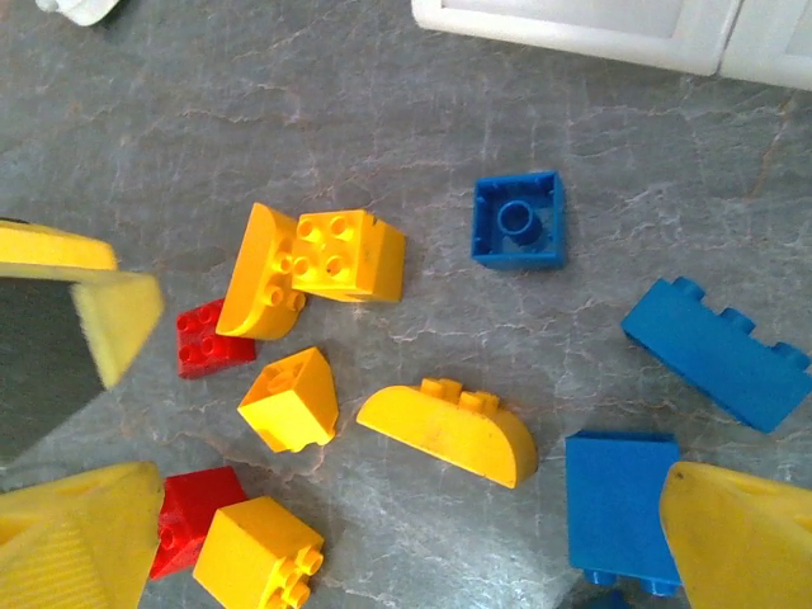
[request] To slide the blue lego seen at 756,381 away from the centre of the photo, which side of it should you push on, left or right?
A: right
B: left
[reply] B
[request] In standard image pixel coordinates, would the check x(the curved yellow lego seen at 458,425) > x(the blue lego seen at 756,381) pass?
A: yes
B: no
[reply] B
[request] A person stands opposite the camera, facing it. Is 'reach right from the blue brick seen at 615,468' the right advice for getting the yellow cube lego seen at 260,555?
A: yes
B: no
[reply] A
[request] If the curved yellow lego seen at 458,425 were nudged slightly to the left in the image, would the gap between it and the blue brick seen at 615,468 in the photo shrink?
A: no
B: yes
[reply] A
[request] Viewed upside down, would the blue lego seen at 756,381 look lower in the photo than the yellow cube lego seen at 260,555?
A: yes
B: no
[reply] A
[request] Is the yellow cube lego seen at 260,555 neither right of the centre nor in the exact middle of the photo?
A: no
B: yes
[reply] B
